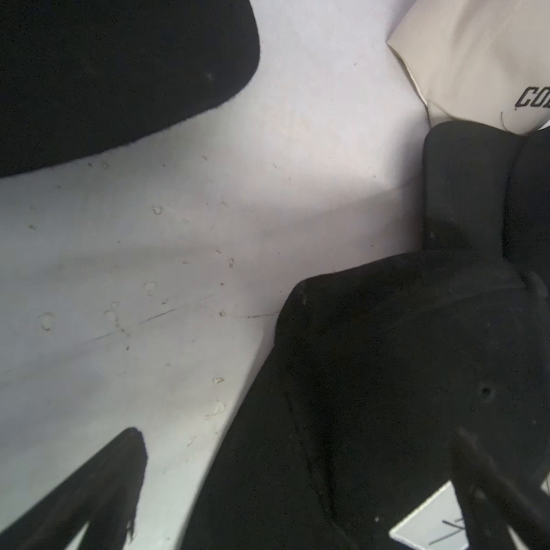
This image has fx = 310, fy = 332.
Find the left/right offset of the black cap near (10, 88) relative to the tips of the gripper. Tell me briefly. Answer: Roughly 8.2 cm to the left.
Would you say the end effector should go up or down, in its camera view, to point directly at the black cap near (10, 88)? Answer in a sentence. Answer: It has to go up to point at the black cap near (10, 88).
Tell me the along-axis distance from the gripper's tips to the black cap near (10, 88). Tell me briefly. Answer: That'd be 3.6 cm.
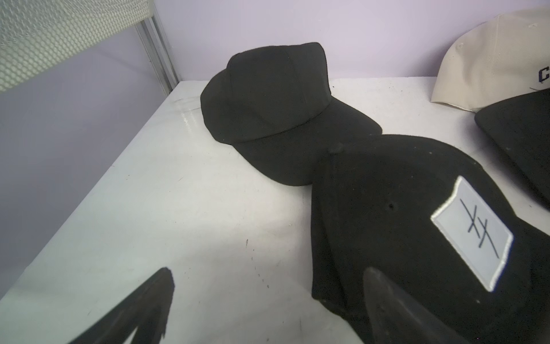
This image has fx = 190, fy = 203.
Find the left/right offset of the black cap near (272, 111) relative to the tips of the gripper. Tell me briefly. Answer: Roughly 0.2 cm to the right.
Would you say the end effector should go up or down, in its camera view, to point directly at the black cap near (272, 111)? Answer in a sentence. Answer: It has to go up to point at the black cap near (272, 111).
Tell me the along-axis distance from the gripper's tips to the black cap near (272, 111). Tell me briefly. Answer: That'd be 17.9 cm.
